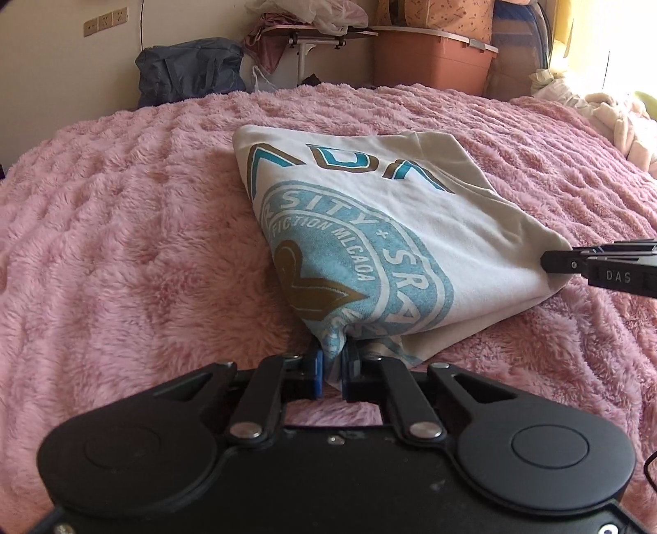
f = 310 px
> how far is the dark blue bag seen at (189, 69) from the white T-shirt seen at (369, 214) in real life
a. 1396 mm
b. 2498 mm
a. 1396 mm
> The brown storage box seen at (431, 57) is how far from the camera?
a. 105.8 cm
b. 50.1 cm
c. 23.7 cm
a. 105.8 cm
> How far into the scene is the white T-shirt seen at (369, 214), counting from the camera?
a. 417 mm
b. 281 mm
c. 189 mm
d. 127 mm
c. 189 mm
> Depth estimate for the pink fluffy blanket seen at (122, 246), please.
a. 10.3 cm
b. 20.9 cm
b. 20.9 cm
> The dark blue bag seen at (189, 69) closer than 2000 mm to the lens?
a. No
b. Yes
b. Yes
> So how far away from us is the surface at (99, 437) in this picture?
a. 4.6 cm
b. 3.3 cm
a. 4.6 cm
